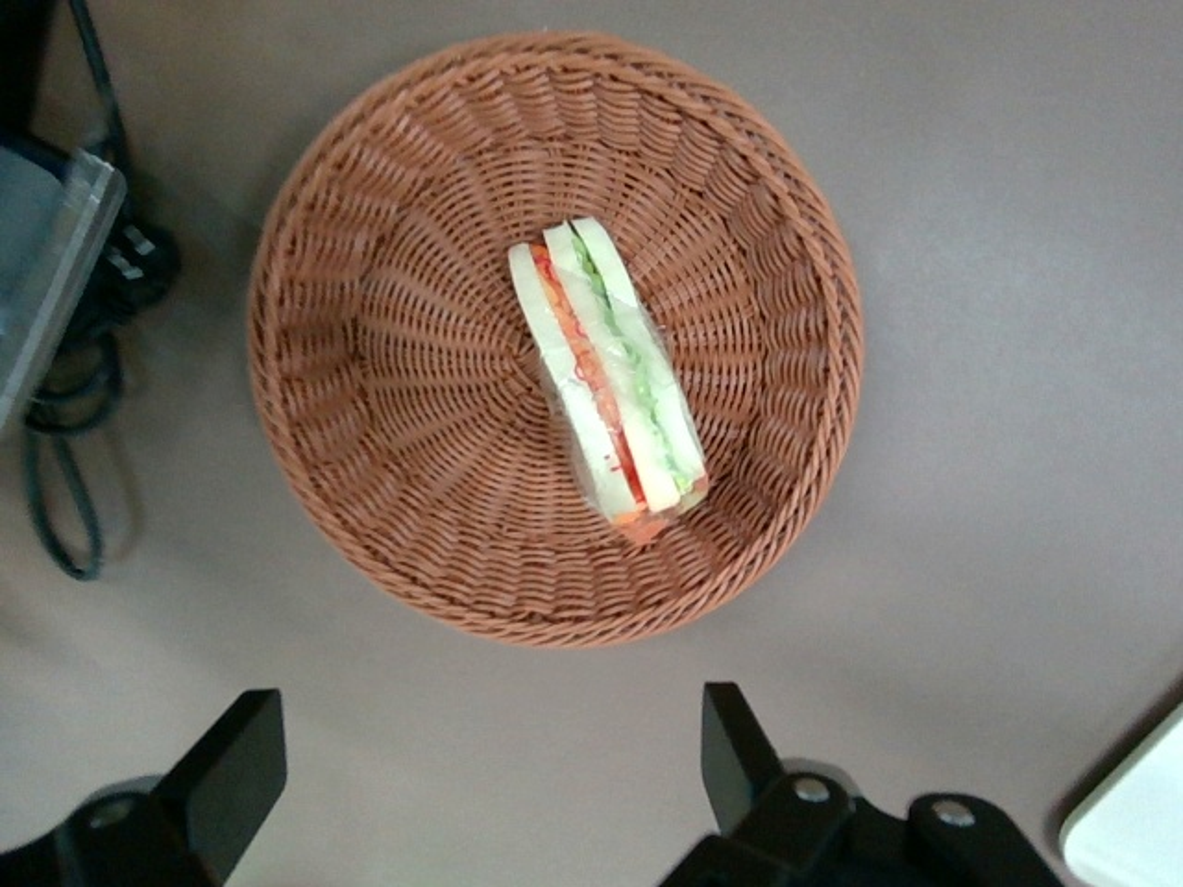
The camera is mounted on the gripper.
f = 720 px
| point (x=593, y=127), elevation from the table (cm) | 2.3 |
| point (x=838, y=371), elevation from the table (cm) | 5.7 |
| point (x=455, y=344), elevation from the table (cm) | 1.6 |
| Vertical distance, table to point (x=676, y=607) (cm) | 5.7 |
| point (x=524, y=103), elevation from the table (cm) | 3.8 |
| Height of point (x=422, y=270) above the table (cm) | 1.6 |
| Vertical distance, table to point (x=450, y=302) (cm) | 1.7 |
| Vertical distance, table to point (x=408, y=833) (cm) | 0.0 |
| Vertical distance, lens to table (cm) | 38.8 |
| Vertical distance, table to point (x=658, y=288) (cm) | 1.6 |
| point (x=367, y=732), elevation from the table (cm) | 0.0 |
